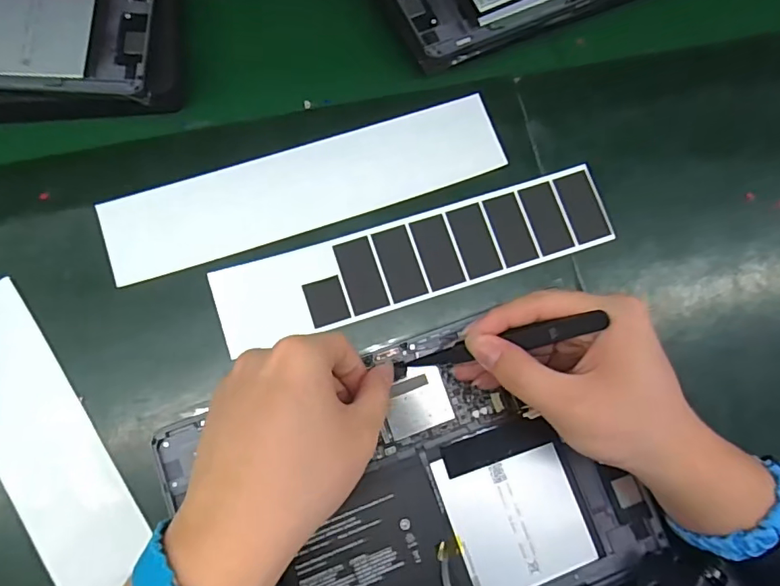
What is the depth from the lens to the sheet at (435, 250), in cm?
33.8
